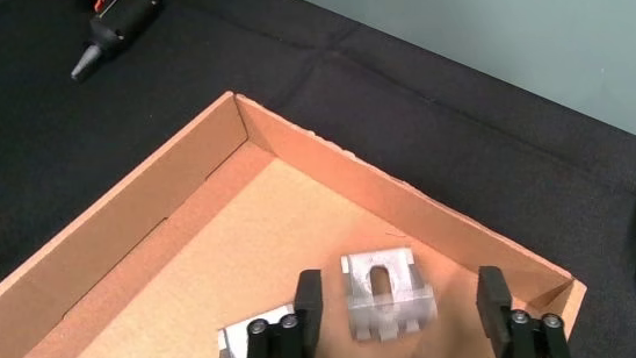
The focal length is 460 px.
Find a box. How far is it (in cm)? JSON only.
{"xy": [200, 241], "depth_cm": 24.4}
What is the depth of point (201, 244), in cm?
24.3
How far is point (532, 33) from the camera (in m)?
0.589
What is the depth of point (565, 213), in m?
0.257
